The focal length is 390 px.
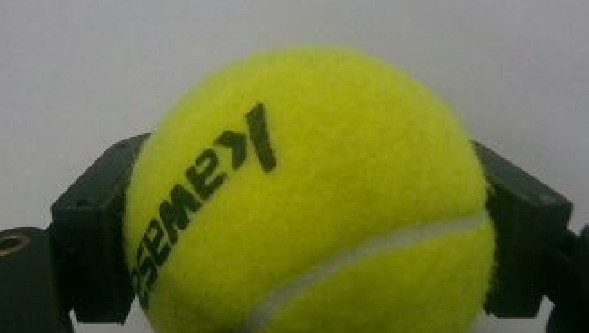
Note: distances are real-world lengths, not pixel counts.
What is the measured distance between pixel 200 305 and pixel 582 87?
0.14 metres

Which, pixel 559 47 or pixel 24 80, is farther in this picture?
pixel 24 80

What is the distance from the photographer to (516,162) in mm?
130

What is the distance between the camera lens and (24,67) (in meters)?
0.17

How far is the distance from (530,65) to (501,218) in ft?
0.29

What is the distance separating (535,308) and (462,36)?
0.340ft

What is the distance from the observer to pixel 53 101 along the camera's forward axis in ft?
0.53

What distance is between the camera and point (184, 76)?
0.520 ft

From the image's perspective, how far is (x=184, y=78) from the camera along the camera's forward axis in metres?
0.16

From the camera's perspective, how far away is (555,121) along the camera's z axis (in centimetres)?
13.4

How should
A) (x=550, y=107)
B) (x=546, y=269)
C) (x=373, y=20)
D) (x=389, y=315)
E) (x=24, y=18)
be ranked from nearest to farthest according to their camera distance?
1. (x=389, y=315)
2. (x=546, y=269)
3. (x=550, y=107)
4. (x=373, y=20)
5. (x=24, y=18)

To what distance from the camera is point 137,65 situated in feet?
0.54

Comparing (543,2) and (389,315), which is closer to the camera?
(389,315)

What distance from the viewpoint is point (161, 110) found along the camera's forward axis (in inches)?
6.04

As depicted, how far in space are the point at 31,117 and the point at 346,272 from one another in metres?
0.17

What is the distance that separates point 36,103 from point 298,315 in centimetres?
16.5

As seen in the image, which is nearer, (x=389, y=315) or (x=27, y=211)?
(x=389, y=315)

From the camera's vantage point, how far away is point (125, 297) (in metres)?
0.08

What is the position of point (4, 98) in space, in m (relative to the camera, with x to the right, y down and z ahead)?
(-0.133, -0.031, 0.168)

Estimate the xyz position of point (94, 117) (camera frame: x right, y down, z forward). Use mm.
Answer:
(-83, -20, 156)

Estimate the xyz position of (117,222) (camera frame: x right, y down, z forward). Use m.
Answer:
(-0.035, 0.011, 0.075)

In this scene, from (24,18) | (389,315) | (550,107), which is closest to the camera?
(389,315)

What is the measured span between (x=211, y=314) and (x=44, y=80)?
0.16 metres
